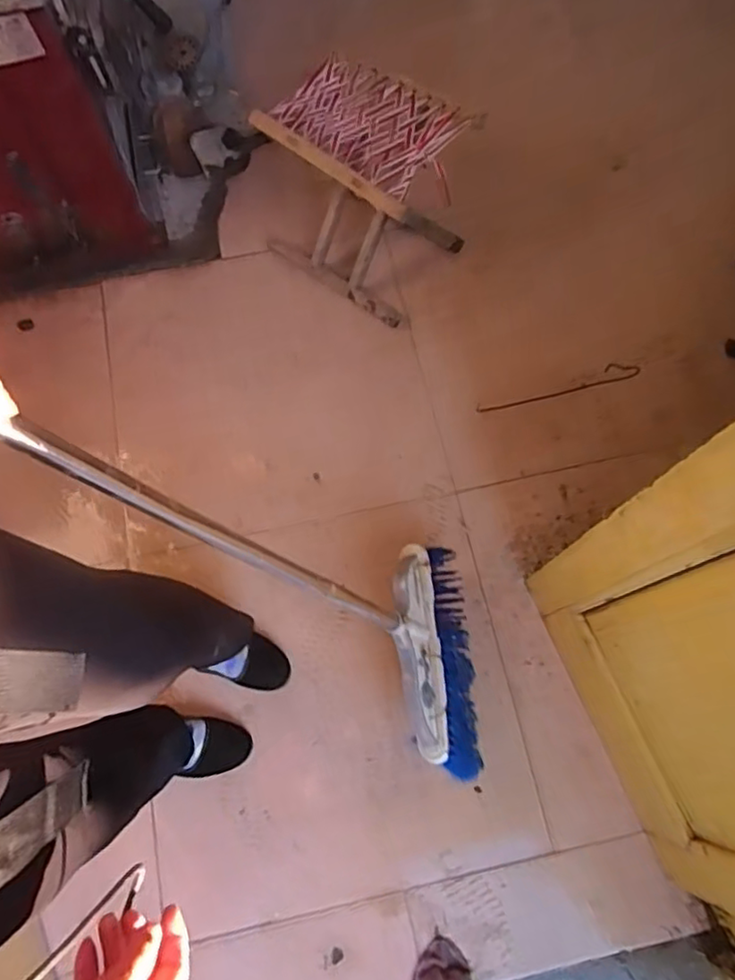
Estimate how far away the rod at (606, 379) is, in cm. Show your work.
Edge pixels: (476, 409), (640, 366)
True size ≈ 33.1 cm
Size in pixels = √((640 - 476)² + (409 - 366)²) = 170 px
Focal length ≈ 630 px
Depth = focal length × true size / size in pixels = 630 × 33.1 / 170 = 122.7 cm
